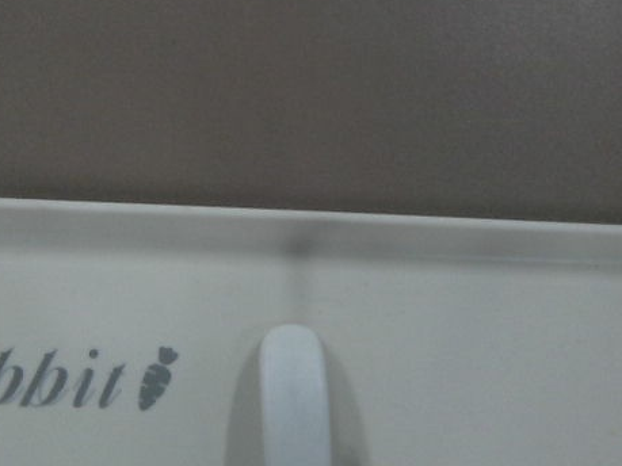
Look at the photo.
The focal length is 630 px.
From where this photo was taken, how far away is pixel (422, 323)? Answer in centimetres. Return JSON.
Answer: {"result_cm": 18.2}
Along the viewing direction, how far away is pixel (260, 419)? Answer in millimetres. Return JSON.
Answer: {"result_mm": 171}
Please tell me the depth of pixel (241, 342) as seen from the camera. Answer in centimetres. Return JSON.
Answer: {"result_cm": 17.5}
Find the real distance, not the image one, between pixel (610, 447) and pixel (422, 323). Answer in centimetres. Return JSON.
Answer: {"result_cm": 6.3}
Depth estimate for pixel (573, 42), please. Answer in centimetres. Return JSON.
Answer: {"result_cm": 20.7}
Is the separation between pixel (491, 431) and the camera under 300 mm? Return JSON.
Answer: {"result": true}
